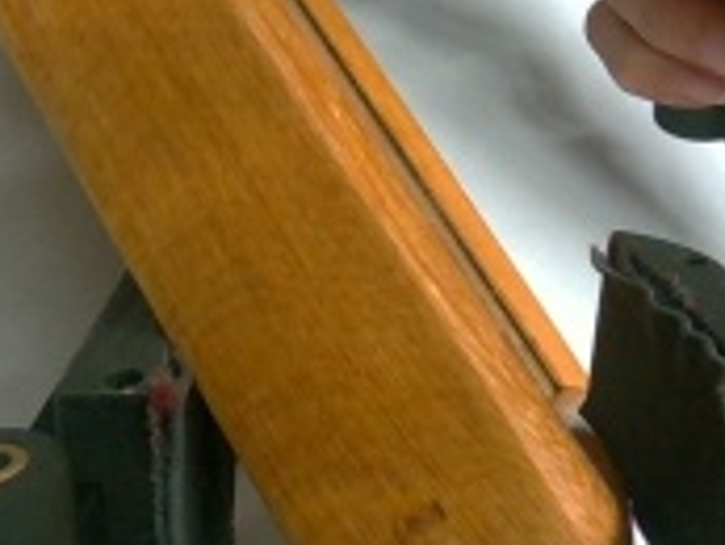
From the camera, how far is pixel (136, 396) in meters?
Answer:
0.076 m
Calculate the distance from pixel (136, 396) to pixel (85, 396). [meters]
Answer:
0.004 m
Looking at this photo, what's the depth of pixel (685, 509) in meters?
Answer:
0.084 m
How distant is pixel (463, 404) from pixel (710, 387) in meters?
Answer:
0.022 m
